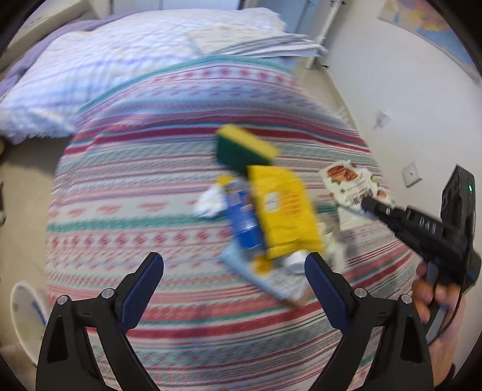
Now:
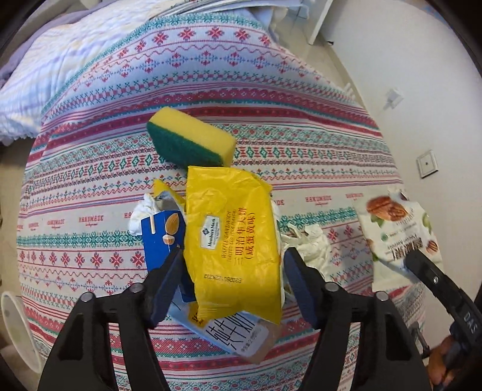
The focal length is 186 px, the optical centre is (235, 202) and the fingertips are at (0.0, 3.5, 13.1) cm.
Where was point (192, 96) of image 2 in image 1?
[236, 119]
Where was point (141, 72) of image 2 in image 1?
[205, 95]
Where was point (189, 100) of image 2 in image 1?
[233, 121]
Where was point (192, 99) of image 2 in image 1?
[235, 120]
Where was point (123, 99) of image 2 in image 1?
[183, 113]
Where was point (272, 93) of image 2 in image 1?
[293, 121]
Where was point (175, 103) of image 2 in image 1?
[223, 122]
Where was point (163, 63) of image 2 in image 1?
[225, 92]
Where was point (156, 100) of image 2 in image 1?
[208, 117]
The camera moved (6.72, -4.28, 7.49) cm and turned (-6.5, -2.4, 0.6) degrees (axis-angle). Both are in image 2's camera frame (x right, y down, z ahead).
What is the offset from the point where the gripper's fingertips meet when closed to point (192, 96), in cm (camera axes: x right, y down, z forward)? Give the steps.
Same point in image 1: (236, 119)
Lens distortion: too large to triangulate
Depth by eye ~ 20.3 cm
Right of the camera ~ -5.6 cm
Down from the camera ~ -13.5 cm
From the fingertips = (right, down, depth) - fingertips = (-5.6, -13.5, 20.3) - (0.0, 3.5, 13.1) = (-5.6, -17.0, 7.2) cm
Between the fingers? no
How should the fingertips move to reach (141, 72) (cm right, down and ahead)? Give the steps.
Same point in image 1: (205, 95)
Lens distortion: too large to triangulate
Depth by eye ~ 14.2 cm
Right of the camera ~ -10.1 cm
Down from the camera ~ -13.9 cm
From the fingertips = (right, down, depth) - fingertips = (-10.1, -13.9, 14.2) - (0.0, 3.5, 13.1) = (-10.1, -17.4, 1.1) cm
Between the fingers? no
